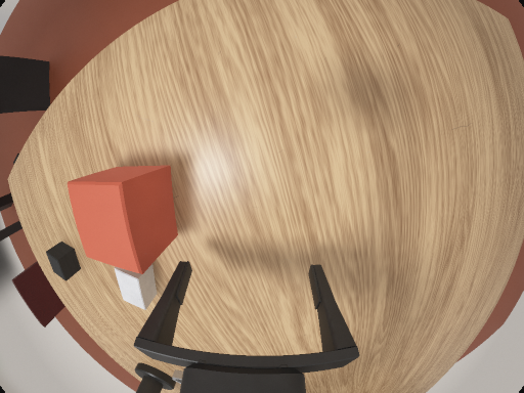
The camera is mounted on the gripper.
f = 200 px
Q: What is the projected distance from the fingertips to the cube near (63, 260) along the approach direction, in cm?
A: 0.7 centimeters
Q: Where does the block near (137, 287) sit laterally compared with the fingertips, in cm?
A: Left by 9.7 centimeters
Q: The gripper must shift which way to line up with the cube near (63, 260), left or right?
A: Left
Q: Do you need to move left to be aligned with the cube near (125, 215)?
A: Yes
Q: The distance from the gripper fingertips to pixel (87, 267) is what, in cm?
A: 22.6 centimeters
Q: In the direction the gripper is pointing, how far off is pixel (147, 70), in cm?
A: 6.1 centimeters
